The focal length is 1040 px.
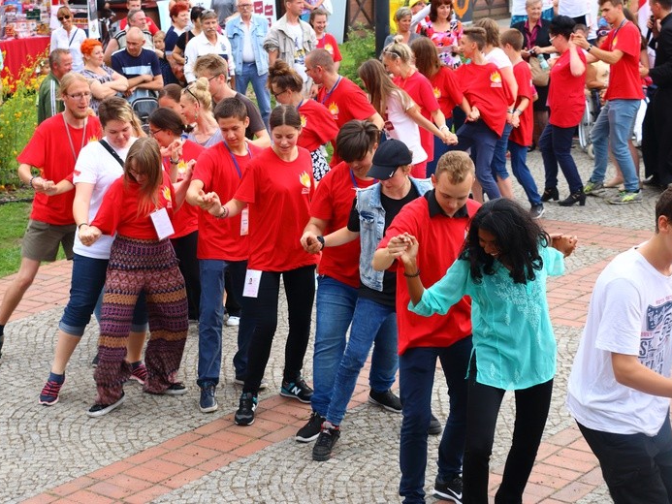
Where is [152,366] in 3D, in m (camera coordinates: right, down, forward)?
(-1.16, 0.73, 6.61)

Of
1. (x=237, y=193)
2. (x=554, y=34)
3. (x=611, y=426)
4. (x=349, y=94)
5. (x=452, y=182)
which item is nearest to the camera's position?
(x=611, y=426)

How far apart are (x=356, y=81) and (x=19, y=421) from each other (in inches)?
437

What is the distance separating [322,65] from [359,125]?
2722 mm

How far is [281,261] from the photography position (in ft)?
19.8

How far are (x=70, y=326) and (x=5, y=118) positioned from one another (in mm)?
6562

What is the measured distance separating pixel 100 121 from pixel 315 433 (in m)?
2.45

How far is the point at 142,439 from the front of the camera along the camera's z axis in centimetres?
600

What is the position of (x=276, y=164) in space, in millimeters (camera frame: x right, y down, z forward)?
(-349, -517, 6140)

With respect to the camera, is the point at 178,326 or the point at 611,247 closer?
the point at 178,326

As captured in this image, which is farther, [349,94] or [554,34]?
[554,34]

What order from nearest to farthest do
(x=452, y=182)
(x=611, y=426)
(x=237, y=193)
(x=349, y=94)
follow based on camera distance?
(x=611, y=426), (x=452, y=182), (x=237, y=193), (x=349, y=94)

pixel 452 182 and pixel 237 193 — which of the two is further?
pixel 237 193

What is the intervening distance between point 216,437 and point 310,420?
1.86 feet

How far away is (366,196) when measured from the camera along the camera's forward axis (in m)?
5.43

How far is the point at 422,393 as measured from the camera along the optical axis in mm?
4865

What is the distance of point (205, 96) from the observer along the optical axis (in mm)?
7513

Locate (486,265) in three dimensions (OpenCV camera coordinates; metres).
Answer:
(0.63, 0.05, 4.37)

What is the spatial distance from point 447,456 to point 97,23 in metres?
14.0

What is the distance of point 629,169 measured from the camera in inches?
449

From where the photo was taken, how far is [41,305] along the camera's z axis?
8.67 metres

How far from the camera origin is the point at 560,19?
11.3 meters

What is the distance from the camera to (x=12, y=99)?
1274 centimetres
